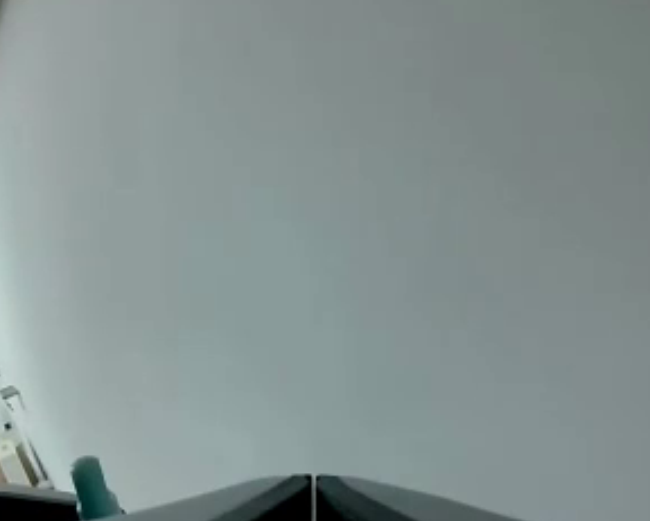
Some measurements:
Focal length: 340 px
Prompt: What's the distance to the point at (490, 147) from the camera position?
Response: about 15.6 cm

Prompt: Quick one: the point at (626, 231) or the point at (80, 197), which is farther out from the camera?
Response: the point at (80, 197)

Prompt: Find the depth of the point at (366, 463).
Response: about 21.0 cm

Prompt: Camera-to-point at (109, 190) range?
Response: about 35.9 cm

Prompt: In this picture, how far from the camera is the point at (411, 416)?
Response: about 19.0 cm

